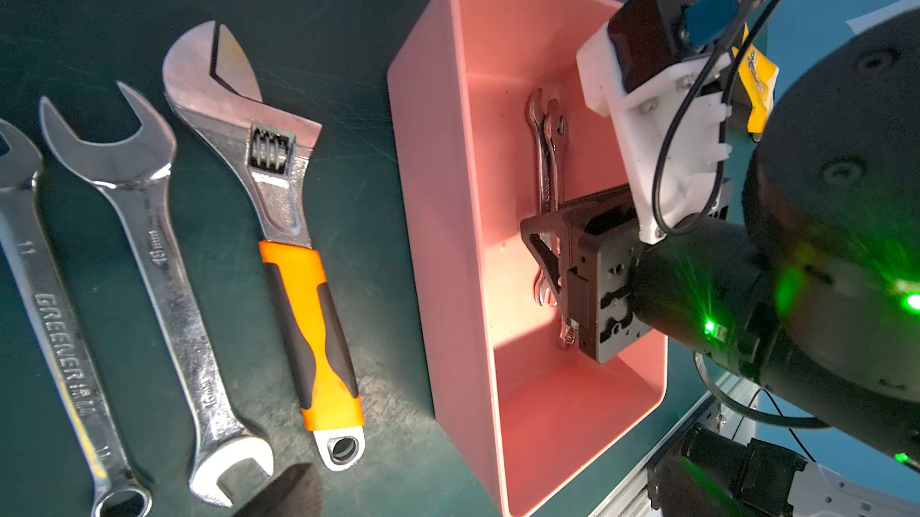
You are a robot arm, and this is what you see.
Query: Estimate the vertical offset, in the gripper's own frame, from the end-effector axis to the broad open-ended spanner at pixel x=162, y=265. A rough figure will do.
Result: up: 21 millimeters
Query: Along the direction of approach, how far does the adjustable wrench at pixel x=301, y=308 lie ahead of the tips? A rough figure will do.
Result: ~76 millimeters
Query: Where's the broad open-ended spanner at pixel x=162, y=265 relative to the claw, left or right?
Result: left
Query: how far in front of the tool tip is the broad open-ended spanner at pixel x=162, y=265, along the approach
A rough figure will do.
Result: ~63 millimeters
